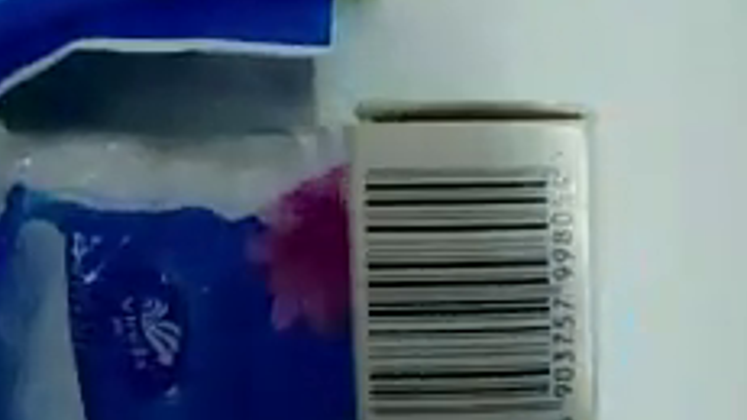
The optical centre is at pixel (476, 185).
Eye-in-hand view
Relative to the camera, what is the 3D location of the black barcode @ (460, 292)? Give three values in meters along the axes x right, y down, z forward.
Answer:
(-0.001, 0.014, 0.073)
